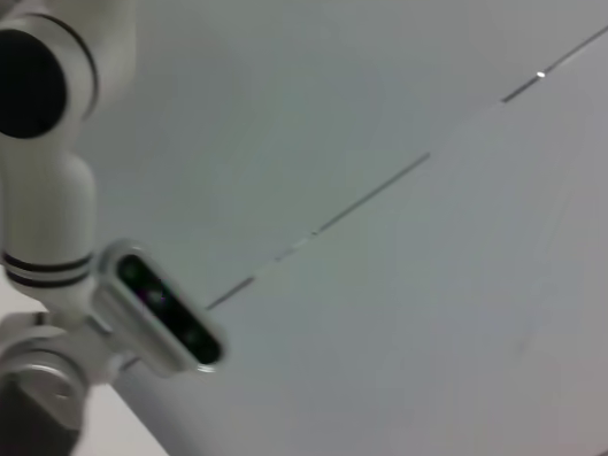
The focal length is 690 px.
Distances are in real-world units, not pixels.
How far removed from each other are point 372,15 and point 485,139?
186 millimetres

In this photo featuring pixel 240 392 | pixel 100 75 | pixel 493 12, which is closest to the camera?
pixel 100 75

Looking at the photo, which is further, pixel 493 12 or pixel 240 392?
pixel 240 392

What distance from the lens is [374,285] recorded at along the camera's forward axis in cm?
84.6

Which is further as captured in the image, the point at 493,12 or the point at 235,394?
the point at 235,394

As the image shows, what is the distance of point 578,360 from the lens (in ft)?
2.714

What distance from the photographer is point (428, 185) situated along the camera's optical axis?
0.807m

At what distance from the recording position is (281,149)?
0.822 meters

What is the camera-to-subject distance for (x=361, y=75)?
0.790m

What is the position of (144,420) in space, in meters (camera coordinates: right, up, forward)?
(-0.213, -0.258, 0.925)

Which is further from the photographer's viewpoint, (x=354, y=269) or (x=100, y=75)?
(x=354, y=269)

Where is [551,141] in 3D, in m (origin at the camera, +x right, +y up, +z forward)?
(0.272, 0.095, 0.776)

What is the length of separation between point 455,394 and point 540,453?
125mm

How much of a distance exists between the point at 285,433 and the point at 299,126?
402 millimetres

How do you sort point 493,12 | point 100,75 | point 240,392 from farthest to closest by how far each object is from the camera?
point 240,392, point 493,12, point 100,75

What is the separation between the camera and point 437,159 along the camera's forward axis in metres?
0.798

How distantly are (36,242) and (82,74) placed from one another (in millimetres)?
122

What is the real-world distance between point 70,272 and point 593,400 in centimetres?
63.7

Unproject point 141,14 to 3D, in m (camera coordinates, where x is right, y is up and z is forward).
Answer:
(-0.187, 0.246, 0.811)

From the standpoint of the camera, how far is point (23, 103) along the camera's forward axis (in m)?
0.438

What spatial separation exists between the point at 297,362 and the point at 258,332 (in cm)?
6.3

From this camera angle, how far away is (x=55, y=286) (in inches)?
19.49

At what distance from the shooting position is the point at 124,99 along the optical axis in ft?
2.736
